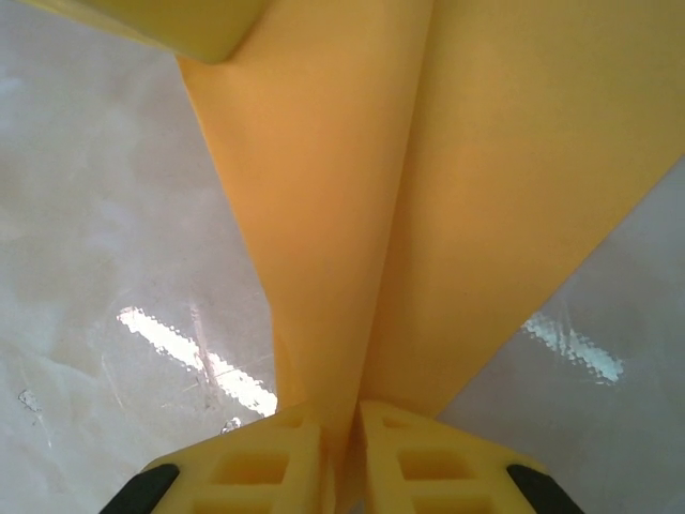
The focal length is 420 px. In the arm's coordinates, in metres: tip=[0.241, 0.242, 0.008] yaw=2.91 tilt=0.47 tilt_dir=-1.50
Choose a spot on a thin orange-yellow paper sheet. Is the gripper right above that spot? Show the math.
Thin orange-yellow paper sheet: at (426, 160)
Going straight down, the gripper lands at: (345, 420)
Offset right in the picture ≈ 0.018 m
Offset up in the picture ≈ 0.057 m
Picture right, in the arm's axes = (cos(yaw), sin(yaw)) = (cos(2.91), sin(2.91)) = (-0.973, 0.230)
Picture up, in the arm's axes = (-sin(yaw), cos(yaw)) = (-0.230, -0.973)
Move = offset right × picture right + offset up × picture up = 0.018 × (-0.973, 0.230) + 0.057 × (-0.230, -0.973) = (-0.031, -0.051) m
New position = tip + move = (0.241, 0.242) + (-0.031, -0.051) = (0.210, 0.191) m
Distance to move = √((-0.031)² + (-0.051)²) = 0.060 m
Lined up (within 0.02 m)? 0.060 ≥ 0.02, so no
